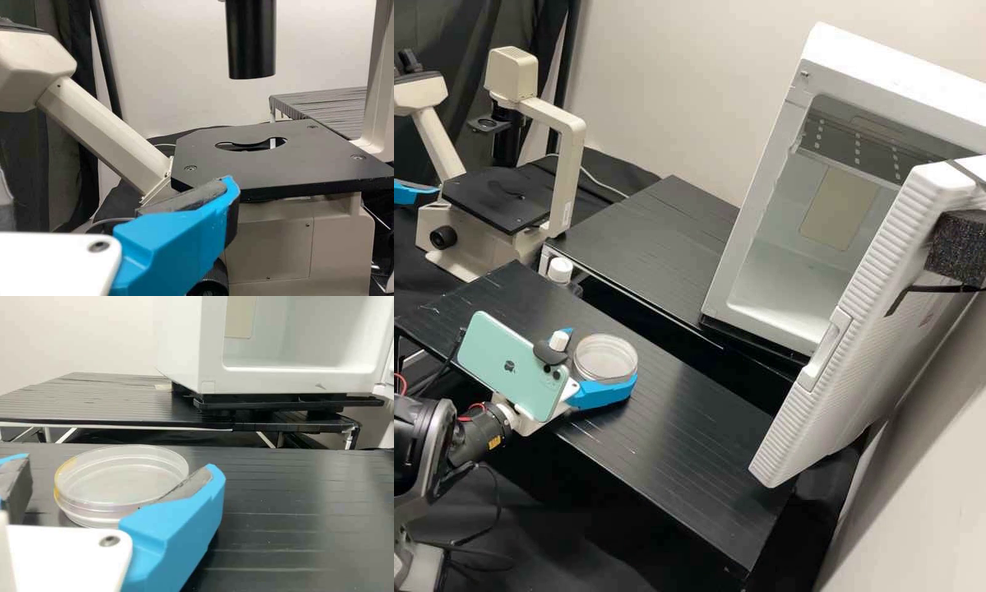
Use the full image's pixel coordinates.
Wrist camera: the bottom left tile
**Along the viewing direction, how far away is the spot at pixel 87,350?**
37.0 inches

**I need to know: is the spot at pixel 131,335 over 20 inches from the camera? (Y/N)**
Y

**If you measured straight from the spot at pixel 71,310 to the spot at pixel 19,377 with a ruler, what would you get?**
11.5 inches

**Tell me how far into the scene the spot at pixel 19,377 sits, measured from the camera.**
37.5 inches

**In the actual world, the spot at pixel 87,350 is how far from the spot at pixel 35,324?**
6.8 inches

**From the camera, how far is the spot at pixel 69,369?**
37.7 inches

